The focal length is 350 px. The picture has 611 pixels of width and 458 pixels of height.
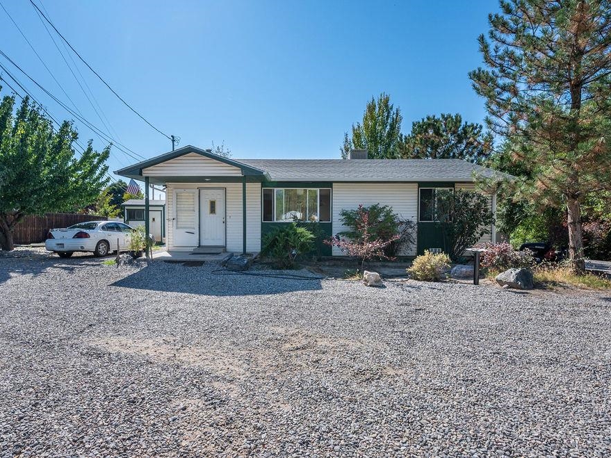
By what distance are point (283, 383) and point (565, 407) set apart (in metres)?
2.17

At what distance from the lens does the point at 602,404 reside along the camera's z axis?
265cm

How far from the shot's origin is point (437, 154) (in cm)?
2542

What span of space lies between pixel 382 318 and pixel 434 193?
26.3 ft

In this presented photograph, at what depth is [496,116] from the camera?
26.1ft

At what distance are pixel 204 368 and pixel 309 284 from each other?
4.41m

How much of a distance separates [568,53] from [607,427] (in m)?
7.44

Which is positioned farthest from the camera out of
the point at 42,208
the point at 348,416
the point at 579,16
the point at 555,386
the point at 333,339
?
the point at 42,208

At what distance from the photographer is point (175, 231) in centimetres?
1260

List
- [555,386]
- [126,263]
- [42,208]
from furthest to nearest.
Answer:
1. [42,208]
2. [126,263]
3. [555,386]

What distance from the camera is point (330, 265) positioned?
10989 mm

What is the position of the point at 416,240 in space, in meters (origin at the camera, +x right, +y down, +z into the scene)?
(3.80, 0.38, 11.97)

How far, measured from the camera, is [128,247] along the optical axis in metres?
13.3

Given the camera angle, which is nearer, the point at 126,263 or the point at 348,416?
the point at 348,416

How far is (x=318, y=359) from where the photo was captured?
11.6ft

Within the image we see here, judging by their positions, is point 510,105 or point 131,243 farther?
point 131,243

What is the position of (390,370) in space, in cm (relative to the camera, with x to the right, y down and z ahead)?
(79, 132, 327)

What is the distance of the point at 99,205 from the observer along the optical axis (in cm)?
2841

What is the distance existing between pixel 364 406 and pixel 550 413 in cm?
134

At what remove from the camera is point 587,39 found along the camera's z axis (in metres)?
6.83

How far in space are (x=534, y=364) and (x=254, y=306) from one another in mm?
3781

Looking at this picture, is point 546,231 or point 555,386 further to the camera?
point 546,231

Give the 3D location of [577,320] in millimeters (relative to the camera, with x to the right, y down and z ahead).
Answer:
(3899, 1317, 4987)
